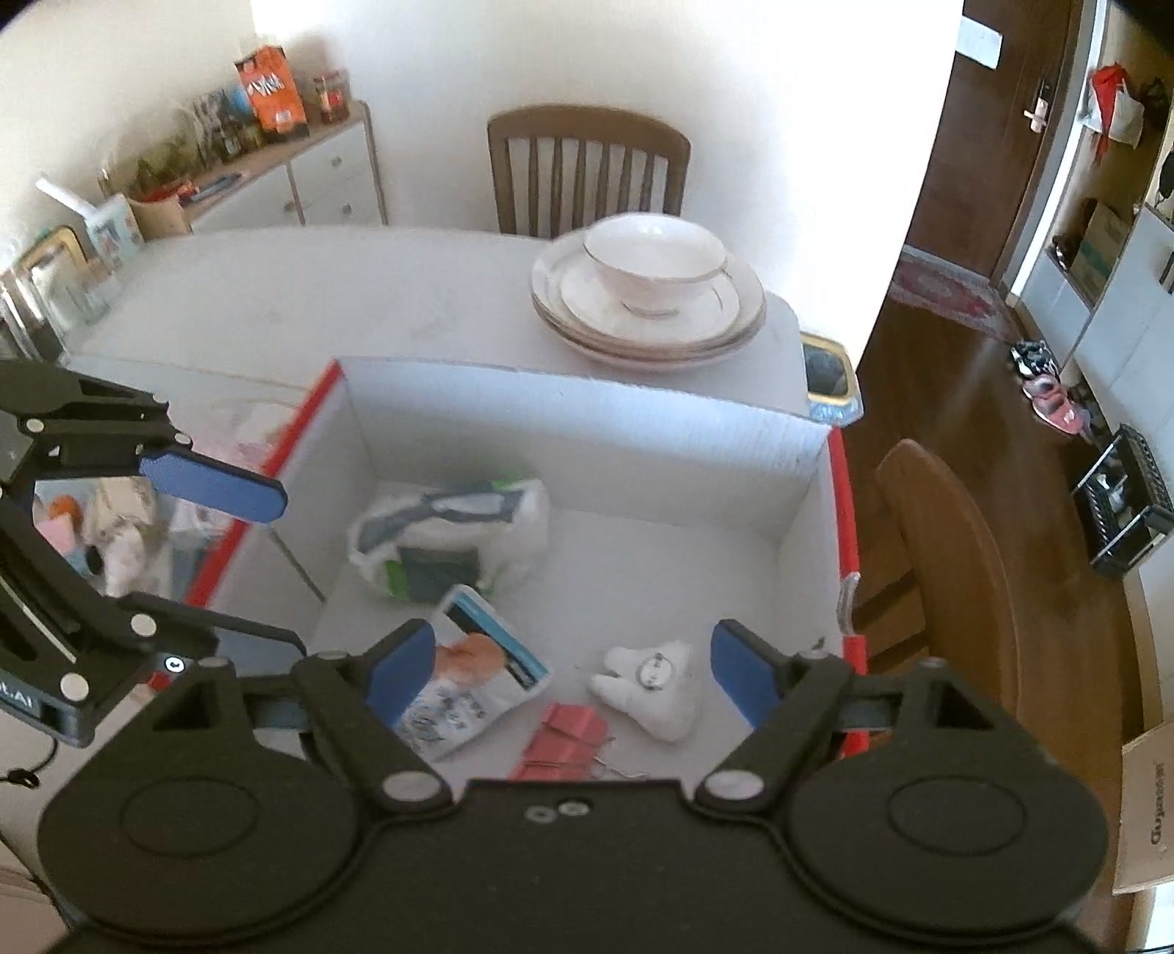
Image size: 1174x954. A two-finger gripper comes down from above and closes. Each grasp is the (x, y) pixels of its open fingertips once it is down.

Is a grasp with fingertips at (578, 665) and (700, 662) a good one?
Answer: Yes

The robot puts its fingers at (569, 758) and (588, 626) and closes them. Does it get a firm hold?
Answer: No

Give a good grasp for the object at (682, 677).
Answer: [[566, 685], [718, 710]]

